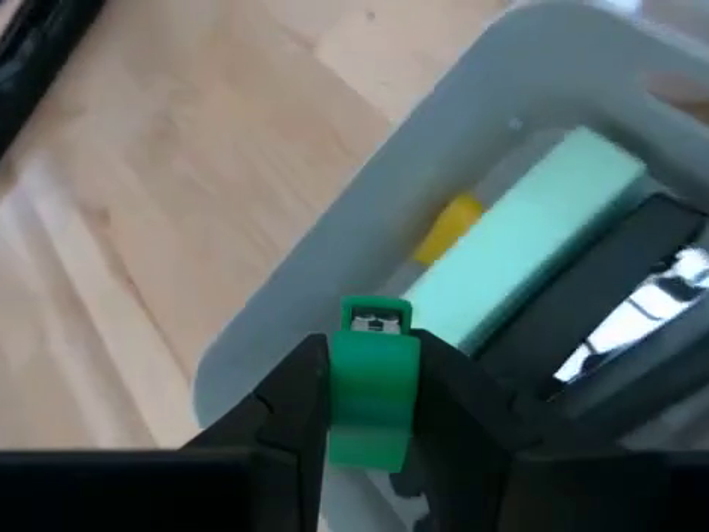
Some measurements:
**Give the depth of point (92, 21) relative to the camera. I need it in inches. Round it.**
15

**I'd like the distance from the camera to the mint-green stapler at (551, 222). I need it in inches. Round it.**
7

**distance camera point (470, 407)
I need it in inches. Round it.**
3

